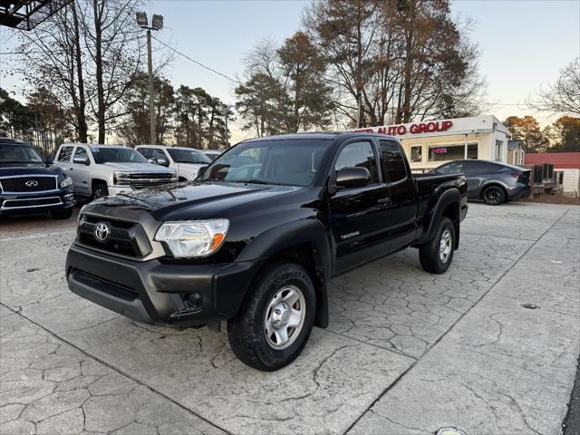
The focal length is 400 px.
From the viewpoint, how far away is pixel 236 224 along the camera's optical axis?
2592mm

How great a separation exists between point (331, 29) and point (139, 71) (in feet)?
54.9

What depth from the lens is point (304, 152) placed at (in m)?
3.70

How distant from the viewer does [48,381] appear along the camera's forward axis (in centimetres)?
276

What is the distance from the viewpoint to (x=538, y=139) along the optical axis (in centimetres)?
6831

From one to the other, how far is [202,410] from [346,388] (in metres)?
0.94

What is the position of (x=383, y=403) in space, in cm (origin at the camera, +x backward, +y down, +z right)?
(-250, 116, 59)

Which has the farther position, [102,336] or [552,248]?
[552,248]

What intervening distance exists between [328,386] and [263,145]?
243cm

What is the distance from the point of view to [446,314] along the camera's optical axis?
396 centimetres

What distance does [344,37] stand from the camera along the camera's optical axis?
3002cm

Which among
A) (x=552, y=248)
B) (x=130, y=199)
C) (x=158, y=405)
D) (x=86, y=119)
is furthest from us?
(x=86, y=119)

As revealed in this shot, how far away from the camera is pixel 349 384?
107 inches

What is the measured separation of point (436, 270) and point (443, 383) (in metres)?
2.73

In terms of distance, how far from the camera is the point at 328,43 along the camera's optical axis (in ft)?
100

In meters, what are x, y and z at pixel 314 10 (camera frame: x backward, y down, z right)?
(-30.56, -15.86, 1.91)

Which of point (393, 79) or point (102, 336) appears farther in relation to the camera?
point (393, 79)

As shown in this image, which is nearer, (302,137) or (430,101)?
(302,137)

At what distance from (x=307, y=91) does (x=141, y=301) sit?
108 ft

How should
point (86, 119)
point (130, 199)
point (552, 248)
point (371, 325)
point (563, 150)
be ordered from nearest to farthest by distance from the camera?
1. point (130, 199)
2. point (371, 325)
3. point (552, 248)
4. point (86, 119)
5. point (563, 150)

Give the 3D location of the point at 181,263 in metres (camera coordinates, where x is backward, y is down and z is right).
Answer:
(-2.49, 0.29, -0.67)

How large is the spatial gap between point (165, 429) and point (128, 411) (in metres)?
0.31

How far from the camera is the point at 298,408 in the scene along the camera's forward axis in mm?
2459
